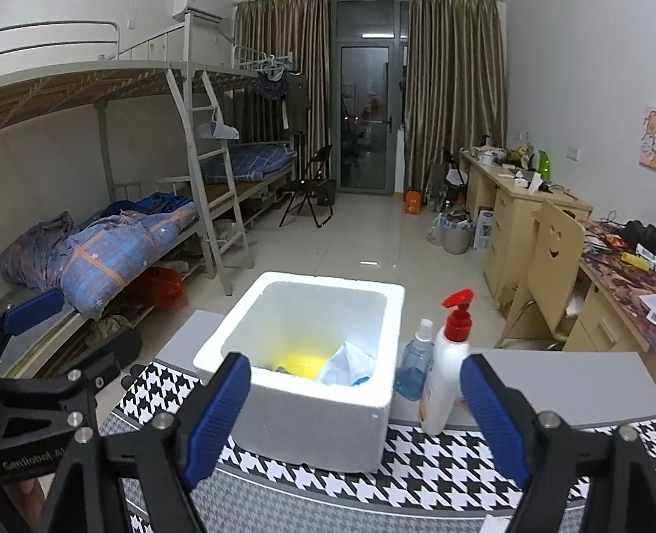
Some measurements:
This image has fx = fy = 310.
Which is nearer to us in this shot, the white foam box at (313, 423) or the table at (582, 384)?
The white foam box
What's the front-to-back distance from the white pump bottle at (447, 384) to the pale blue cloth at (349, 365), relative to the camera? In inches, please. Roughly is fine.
About 2 inches
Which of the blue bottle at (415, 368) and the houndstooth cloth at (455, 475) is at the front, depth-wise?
The houndstooth cloth
